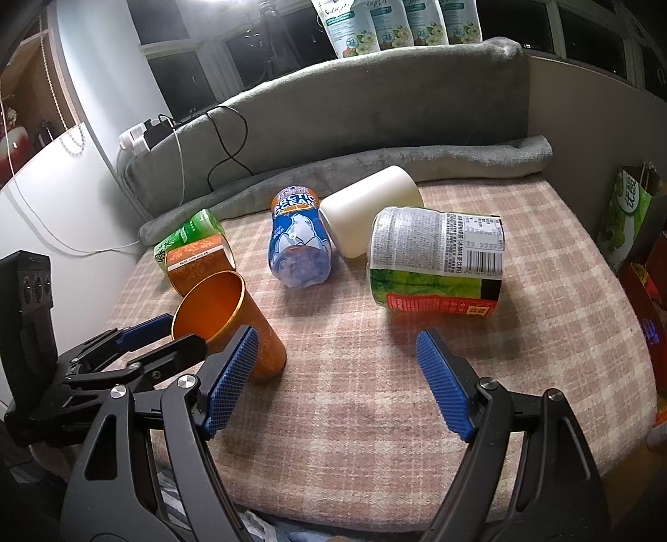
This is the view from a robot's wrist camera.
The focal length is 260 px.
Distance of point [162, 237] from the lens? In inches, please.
18.5 in.

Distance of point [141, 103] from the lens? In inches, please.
18.9 in.

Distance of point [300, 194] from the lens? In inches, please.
11.7 in.

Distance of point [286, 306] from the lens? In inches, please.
10.3 in.

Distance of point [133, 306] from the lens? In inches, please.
13.9 in.

